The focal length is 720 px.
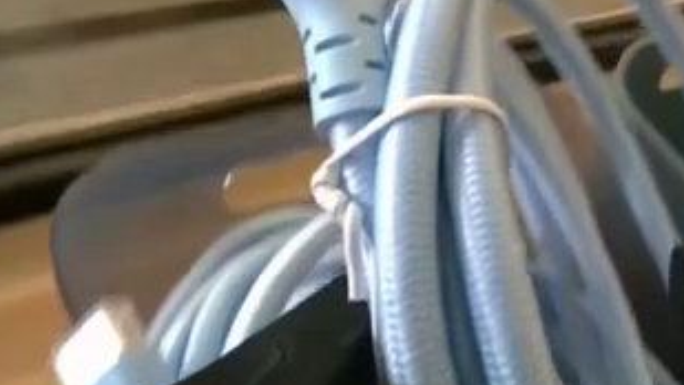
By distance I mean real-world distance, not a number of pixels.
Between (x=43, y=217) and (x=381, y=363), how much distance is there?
215 millimetres

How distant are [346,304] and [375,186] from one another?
0.014m

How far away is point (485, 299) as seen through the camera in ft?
0.243

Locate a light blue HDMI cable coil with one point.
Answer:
[496, 186]

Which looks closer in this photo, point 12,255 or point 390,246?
point 390,246

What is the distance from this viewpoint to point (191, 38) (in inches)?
63.83

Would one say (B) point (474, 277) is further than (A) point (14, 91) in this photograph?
No

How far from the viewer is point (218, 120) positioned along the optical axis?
0.311 metres

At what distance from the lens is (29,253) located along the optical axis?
260 mm

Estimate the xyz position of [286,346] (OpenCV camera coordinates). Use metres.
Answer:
(-0.005, 0.015, 0.076)

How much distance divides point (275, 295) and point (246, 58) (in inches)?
59.61

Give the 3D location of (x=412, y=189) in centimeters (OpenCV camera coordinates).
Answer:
(0.8, 0.0, 7.8)

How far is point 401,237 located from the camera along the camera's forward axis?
0.251 feet

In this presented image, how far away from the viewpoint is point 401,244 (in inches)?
3.00

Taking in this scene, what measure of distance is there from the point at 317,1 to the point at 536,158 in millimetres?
39

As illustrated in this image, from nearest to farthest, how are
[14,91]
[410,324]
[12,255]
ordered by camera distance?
1. [410,324]
2. [12,255]
3. [14,91]

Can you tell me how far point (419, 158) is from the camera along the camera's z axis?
79 mm

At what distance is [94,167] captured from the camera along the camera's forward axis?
0.904 feet
